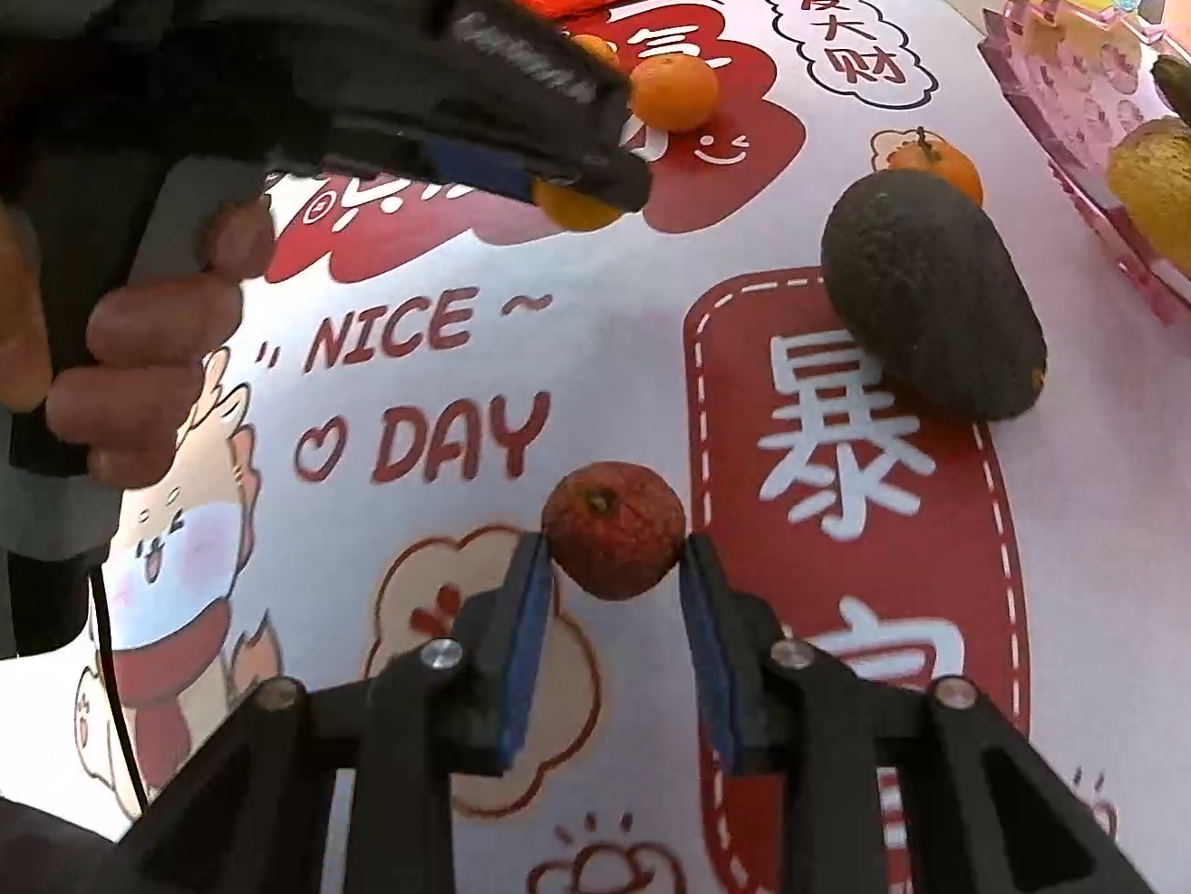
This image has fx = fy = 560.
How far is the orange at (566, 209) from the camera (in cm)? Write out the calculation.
Physical size: about 2.7 cm
Edges: (533, 198), (611, 224)
Apparent size = sqrt((611 - 533)^2 + (224 - 198)^2) = 82 px
Distance = focal length * physical size / apparent size = 560 * 2.7 / 82 = 18.4 cm
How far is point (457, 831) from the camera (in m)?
0.124
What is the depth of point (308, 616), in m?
0.171
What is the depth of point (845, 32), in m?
0.279
